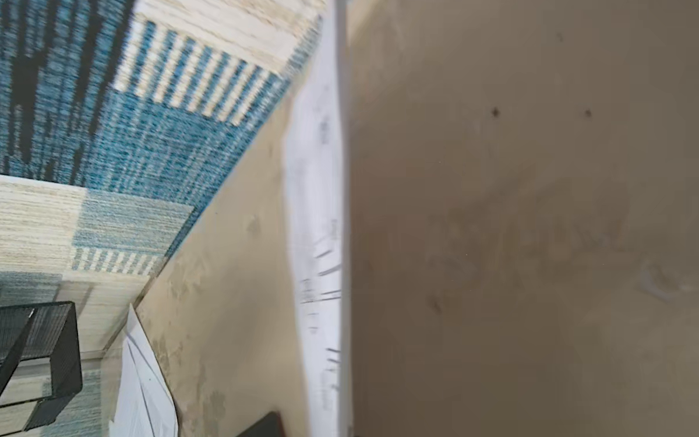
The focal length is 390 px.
The point at (542, 345) lies at roughly 148 mm from the camera.
Between the point at (176, 275) and the point at (604, 400), the one closer to the camera is the point at (604, 400).
The point at (599, 303) has a depth from the camera of 136 mm.
The estimated distance from the point at (620, 221) to the point at (498, 94) is 69 mm.
Measured in 3D, the distance from the point at (599, 303) to the point at (604, 400) is 31 mm.
The Euclidean distance from the point at (176, 275) to the point at (126, 252) measures 107 mm.
